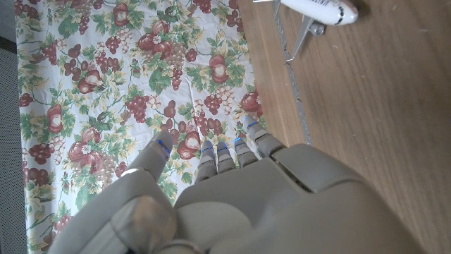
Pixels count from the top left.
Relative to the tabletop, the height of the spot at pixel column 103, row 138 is 53.7 cm.
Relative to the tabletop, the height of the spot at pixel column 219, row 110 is 13.8 cm.
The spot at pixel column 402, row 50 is 0.0 cm above the tabletop.
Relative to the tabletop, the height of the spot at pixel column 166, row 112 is 31.1 cm.
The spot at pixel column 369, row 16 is 0.0 cm above the tabletop.
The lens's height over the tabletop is 11.8 cm.
